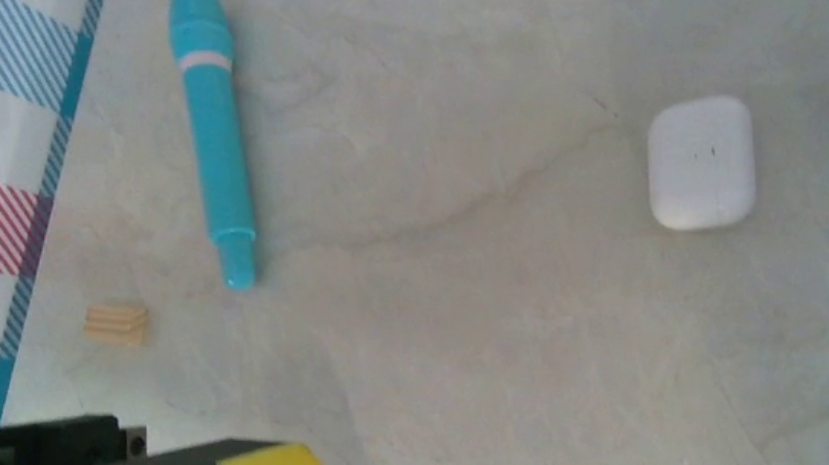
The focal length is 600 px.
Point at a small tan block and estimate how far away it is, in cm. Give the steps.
Location: (115, 325)
Edges: (116, 304), (116, 343)
Span in the image = 343 - 304 = 39 px
True span ~ 3.2 cm
Depth = focal length * true span / span in the image = 600 * 3.2 / 39 = 49.2 cm
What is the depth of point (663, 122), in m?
0.280
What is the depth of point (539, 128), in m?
0.330
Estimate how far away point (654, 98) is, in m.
0.302
